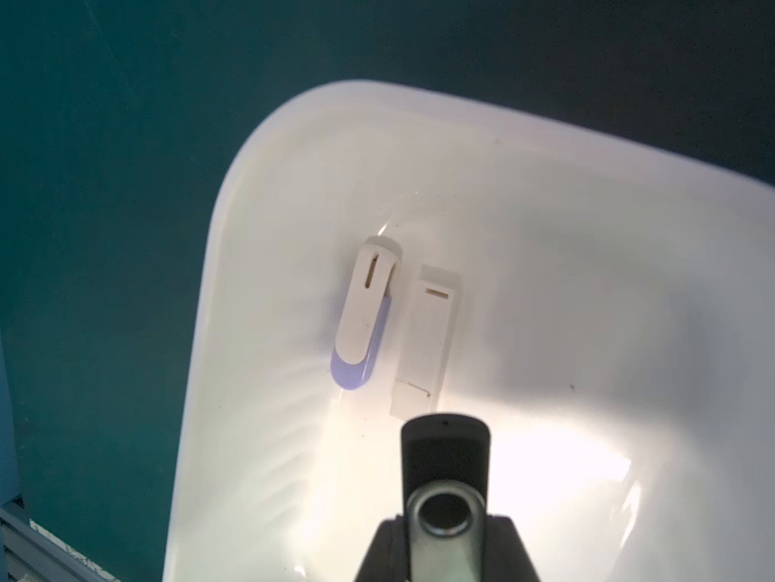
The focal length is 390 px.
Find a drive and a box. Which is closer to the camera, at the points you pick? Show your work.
Drive: pixel (444, 466), depth ≈ 8.4 cm
Box: pixel (683, 298), depth ≈ 12.2 cm
Compare the depths: 8.4 < 12.2
Answer: drive
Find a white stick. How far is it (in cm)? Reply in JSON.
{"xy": [430, 329], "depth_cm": 15.4}
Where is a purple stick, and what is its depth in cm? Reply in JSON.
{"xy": [364, 317], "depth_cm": 15.8}
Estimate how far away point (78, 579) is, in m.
0.31
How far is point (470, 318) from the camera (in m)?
0.15
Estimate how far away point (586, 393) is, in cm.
13.7
